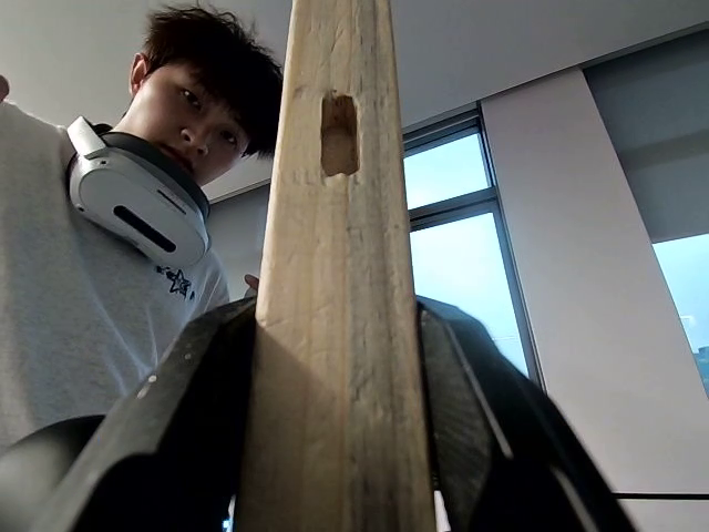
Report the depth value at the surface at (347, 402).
7.0cm
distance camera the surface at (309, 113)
10.1cm
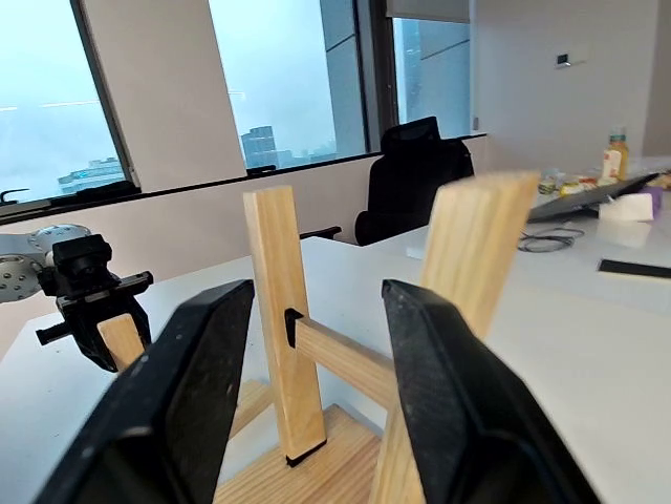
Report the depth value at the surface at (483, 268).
10.9cm
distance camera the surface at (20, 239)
32.2cm
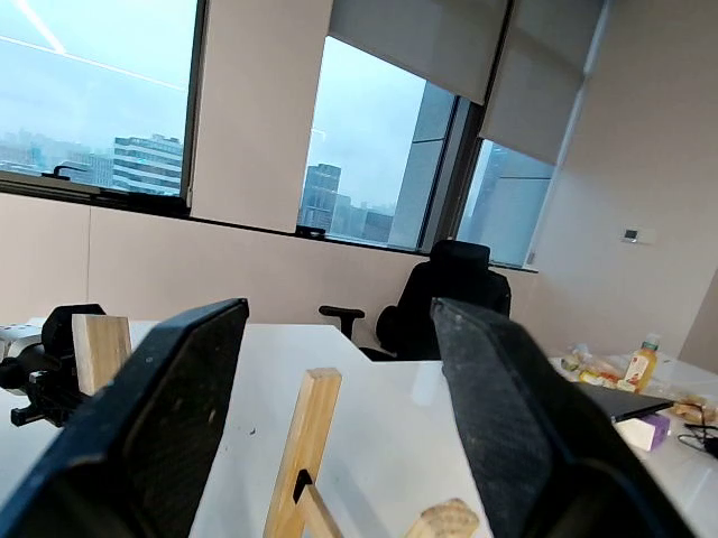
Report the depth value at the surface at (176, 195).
137.4cm
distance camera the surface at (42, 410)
28.5cm
